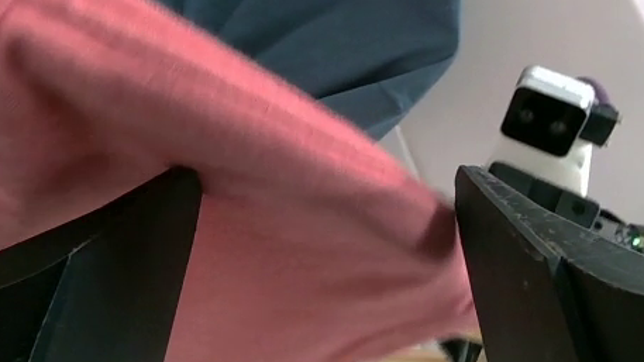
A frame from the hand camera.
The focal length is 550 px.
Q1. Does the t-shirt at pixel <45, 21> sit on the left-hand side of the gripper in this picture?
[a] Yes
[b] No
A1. a

